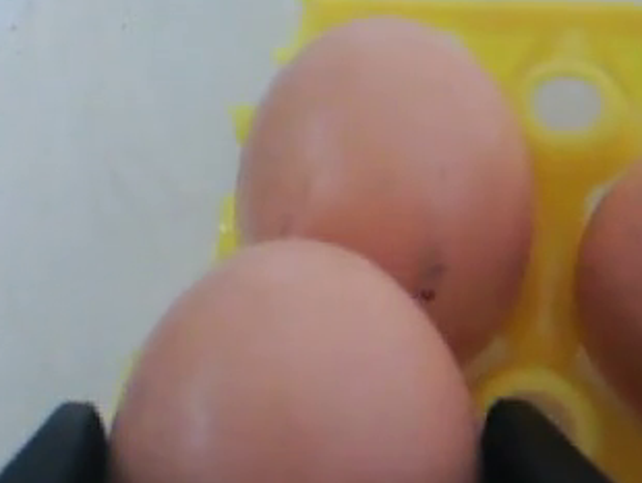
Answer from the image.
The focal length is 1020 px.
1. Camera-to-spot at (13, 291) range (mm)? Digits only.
205
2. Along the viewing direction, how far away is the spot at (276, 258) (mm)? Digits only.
109
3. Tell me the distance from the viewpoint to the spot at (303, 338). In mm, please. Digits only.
100
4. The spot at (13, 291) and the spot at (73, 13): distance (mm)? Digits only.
67
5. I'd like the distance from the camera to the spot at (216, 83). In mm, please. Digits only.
215
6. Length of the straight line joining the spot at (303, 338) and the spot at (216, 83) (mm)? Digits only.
125
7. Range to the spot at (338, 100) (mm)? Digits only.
131
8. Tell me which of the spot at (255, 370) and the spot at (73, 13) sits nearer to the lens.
spot at (255, 370)
